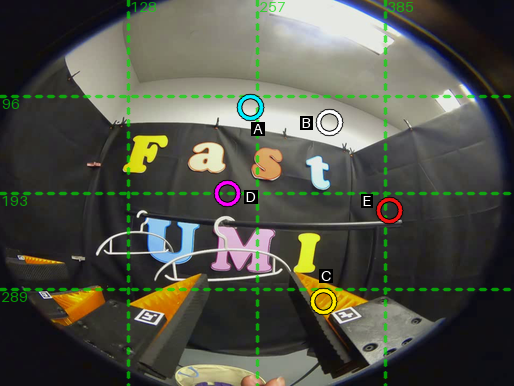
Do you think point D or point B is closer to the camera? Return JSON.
{"estimate": "point D"}
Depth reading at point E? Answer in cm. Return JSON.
{"estimate_cm": 89}
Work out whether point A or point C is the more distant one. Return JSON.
{"estimate": "point A"}
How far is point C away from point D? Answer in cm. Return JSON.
{"estimate_cm": 91}
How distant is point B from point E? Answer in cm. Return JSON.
{"estimate_cm": 127}
